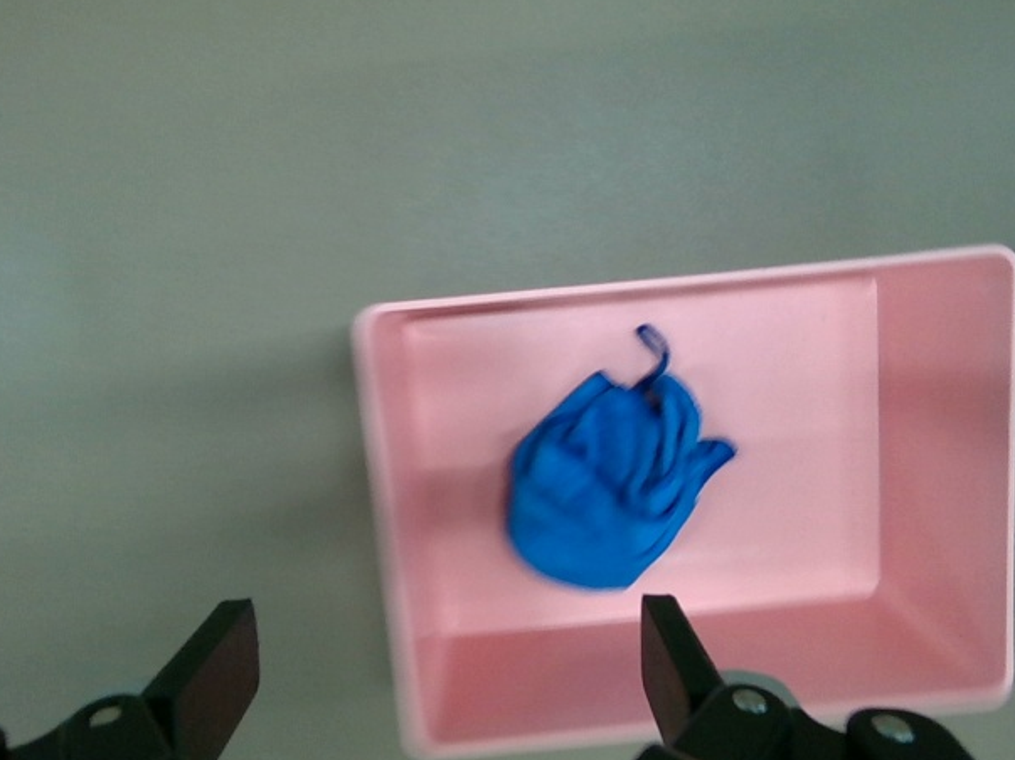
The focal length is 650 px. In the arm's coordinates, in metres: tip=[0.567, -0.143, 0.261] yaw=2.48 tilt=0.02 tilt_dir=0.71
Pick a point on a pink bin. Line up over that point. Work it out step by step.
Pink bin: at (837, 565)
Spot straight below the gripper: (472, 411)
Offset right in the picture ≈ 0.244 m
Offset up in the picture ≈ -0.112 m
Picture right, in the arm's axes = (cos(yaw), sin(yaw)) = (cos(2.48), sin(2.48)) = (-0.789, 0.614)
Picture up, in the arm's axes = (-sin(yaw), cos(yaw)) = (-0.614, -0.789)
Move = offset right × picture right + offset up × picture up = 0.244 × (-0.789, 0.614) + (-0.112) × (-0.614, -0.789) = (-0.124, 0.238) m
Target = tip + move = (0.567, -0.143) + (-0.124, 0.238) = (0.443, 0.095) m
Length of the move = √((-0.124)² + 0.238²) = 0.268 m
Already lined up (within 0.02 m)? 0.268 ≥ 0.02, so no
